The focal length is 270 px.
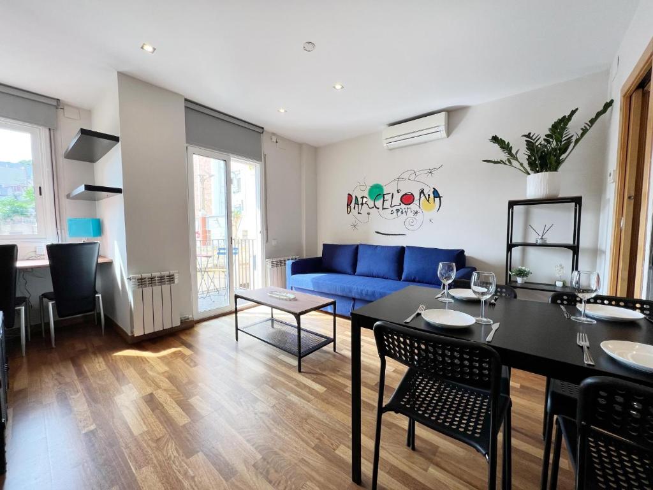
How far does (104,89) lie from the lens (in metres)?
2.81

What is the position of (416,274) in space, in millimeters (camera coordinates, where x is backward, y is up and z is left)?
(-3387, -372, -1131)

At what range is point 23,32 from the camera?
2.02 meters

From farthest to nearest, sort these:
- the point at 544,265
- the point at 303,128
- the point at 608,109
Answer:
the point at 303,128
the point at 544,265
the point at 608,109

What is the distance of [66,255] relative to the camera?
8.36ft

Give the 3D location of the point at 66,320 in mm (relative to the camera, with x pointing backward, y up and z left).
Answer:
(-3152, -882, 3040)

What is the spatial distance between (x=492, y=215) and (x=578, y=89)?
4.54ft

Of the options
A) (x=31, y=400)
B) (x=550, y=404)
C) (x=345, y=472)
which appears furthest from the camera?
(x=31, y=400)

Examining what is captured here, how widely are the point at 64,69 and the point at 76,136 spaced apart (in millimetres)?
628

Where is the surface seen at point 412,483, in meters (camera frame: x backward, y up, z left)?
(-1.25, -1.10, -0.40)

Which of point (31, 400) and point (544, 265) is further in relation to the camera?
point (544, 265)

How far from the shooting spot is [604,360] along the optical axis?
79cm

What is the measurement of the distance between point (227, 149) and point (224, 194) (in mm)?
597

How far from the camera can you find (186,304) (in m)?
3.18

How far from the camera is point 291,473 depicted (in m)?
1.31

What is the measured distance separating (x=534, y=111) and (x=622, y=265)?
1.79 m

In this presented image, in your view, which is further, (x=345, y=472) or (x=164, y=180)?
(x=164, y=180)

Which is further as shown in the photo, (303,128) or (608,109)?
(303,128)

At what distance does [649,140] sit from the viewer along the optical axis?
158 cm

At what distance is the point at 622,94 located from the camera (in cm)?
205

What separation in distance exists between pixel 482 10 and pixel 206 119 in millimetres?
2935

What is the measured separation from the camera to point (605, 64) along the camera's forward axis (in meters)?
2.41

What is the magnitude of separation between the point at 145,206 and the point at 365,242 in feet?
9.60
